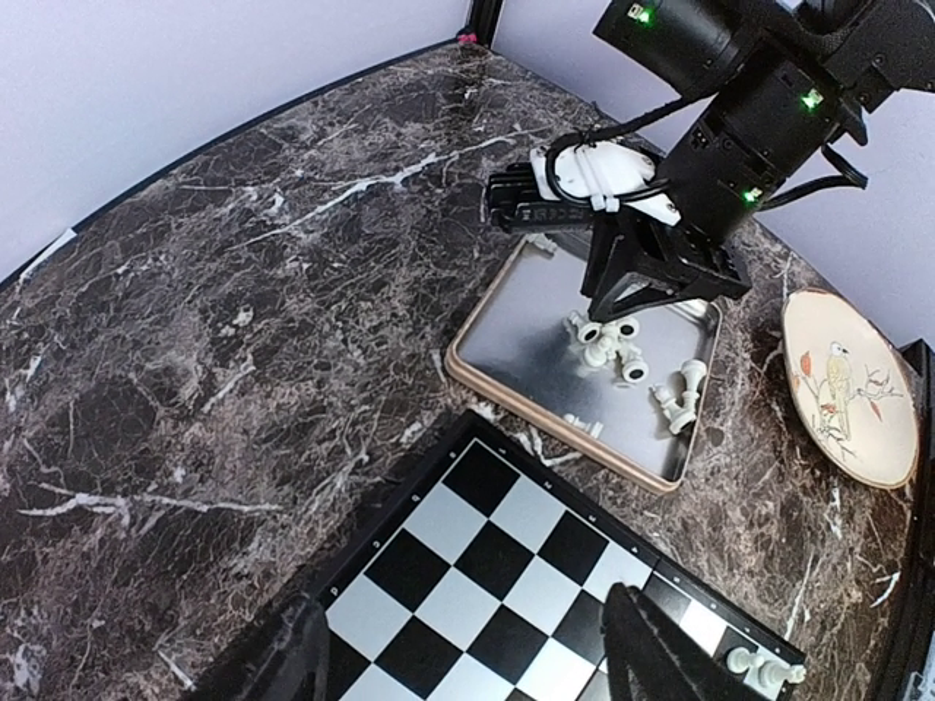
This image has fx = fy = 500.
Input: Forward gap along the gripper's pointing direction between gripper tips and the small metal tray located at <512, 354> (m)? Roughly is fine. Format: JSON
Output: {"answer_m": 0.23}
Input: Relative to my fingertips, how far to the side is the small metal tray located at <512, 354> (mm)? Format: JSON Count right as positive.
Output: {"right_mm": 33}
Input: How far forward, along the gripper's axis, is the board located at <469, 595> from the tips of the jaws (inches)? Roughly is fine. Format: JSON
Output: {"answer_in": 4}
